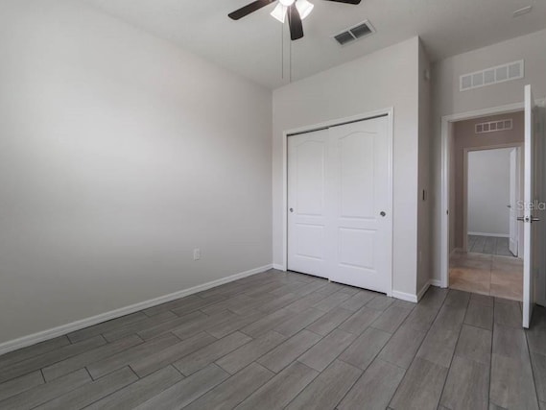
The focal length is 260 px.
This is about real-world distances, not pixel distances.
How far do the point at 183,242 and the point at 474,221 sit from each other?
8424mm

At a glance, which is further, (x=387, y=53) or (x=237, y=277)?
(x=237, y=277)

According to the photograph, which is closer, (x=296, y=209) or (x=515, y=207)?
(x=296, y=209)

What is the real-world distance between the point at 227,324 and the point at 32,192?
1977 millimetres

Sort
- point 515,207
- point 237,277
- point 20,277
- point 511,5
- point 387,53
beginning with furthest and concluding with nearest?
point 515,207 → point 237,277 → point 387,53 → point 511,5 → point 20,277

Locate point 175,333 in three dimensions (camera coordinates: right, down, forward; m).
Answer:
(-0.86, 1.12, 2.25)

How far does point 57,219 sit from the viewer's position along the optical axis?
7.14 ft

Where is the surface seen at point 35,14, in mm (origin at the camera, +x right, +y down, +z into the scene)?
(-1926, -1535, 2059)

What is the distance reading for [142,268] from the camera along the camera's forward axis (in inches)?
107

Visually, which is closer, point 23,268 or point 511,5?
point 23,268

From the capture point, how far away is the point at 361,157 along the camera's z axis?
10.9ft

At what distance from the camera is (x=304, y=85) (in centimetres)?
386

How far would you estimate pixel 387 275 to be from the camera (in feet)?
10.2

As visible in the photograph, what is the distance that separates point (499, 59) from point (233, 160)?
3358 millimetres

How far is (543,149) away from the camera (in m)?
2.77

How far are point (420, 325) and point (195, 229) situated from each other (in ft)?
8.42

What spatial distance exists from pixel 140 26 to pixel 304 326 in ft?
11.1

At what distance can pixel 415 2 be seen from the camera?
2.37 meters

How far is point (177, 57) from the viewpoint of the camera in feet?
9.79

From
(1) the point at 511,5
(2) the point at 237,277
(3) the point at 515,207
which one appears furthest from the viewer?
(3) the point at 515,207

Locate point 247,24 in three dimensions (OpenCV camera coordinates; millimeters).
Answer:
(-266, -1828, 2628)

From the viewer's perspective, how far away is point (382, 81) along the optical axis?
312 centimetres

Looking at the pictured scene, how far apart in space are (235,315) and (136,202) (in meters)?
1.54
